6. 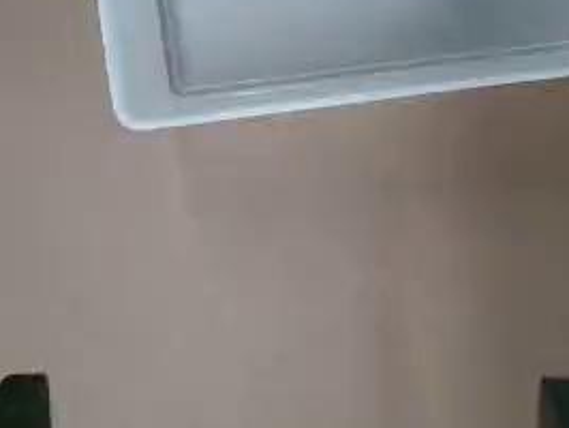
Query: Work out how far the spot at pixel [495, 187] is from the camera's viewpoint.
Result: approx. 57.4 centimetres
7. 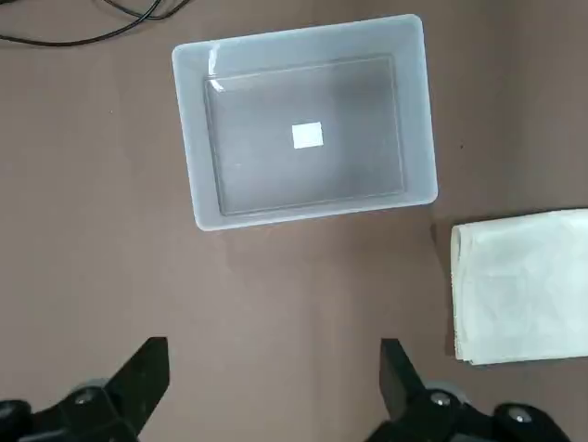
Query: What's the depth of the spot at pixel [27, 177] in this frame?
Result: approx. 57.8 centimetres
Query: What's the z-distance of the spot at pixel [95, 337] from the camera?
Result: approx. 59.4 centimetres
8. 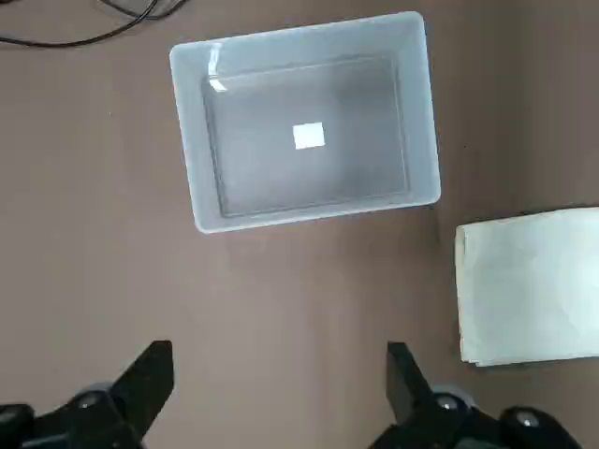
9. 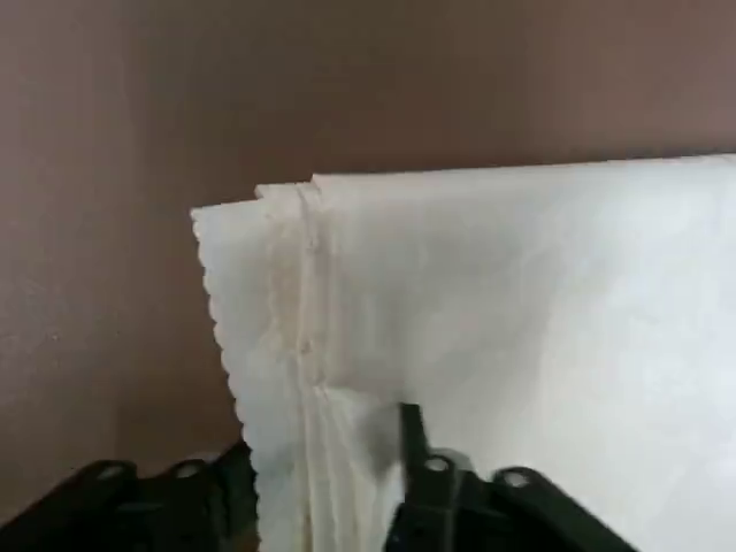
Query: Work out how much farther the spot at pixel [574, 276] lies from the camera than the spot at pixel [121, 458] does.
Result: approx. 2.6 centimetres
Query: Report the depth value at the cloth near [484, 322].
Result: approx. 15.0 centimetres
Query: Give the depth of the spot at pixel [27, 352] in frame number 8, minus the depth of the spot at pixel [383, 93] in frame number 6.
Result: 12.1 centimetres
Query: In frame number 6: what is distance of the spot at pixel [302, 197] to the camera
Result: approx. 58.6 centimetres
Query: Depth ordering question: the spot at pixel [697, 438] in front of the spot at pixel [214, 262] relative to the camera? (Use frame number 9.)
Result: no
